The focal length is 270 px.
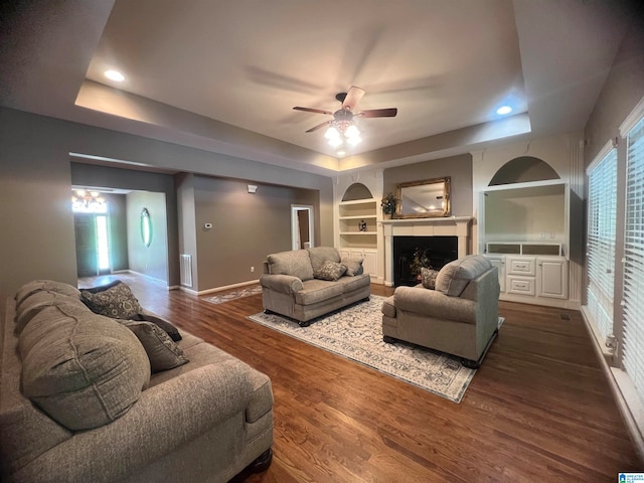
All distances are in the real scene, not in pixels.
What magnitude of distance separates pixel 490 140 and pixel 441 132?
777mm

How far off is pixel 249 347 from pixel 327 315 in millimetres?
1289

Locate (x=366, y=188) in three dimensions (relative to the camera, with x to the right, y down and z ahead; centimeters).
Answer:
(112, -132, 663)

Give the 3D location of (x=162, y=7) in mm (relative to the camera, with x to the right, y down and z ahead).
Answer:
(-1164, -1707, 1937)

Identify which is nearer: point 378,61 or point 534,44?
point 534,44

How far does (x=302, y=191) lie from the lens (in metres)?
7.55

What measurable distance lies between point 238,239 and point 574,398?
5.81 meters

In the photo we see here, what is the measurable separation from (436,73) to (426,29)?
2.38 feet

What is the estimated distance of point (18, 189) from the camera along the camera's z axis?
9.82ft

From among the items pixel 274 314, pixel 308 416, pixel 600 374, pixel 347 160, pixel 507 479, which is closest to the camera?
pixel 507 479

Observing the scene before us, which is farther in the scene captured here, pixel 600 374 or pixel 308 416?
pixel 600 374

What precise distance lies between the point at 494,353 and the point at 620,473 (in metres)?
1.32

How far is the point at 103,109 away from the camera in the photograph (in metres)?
3.01

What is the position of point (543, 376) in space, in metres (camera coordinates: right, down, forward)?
(1.94, 1.19, 2.32)

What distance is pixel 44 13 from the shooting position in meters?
1.71

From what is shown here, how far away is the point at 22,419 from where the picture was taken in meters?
0.84

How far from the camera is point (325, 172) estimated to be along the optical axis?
6.45 m

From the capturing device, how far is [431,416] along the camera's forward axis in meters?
1.89

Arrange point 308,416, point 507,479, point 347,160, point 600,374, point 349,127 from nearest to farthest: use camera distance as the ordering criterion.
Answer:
point 507,479
point 308,416
point 600,374
point 349,127
point 347,160

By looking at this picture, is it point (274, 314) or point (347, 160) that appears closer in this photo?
point (274, 314)

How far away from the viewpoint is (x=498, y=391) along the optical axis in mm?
2139

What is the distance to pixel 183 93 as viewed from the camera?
3.16 meters

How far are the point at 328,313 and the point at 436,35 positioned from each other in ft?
11.2
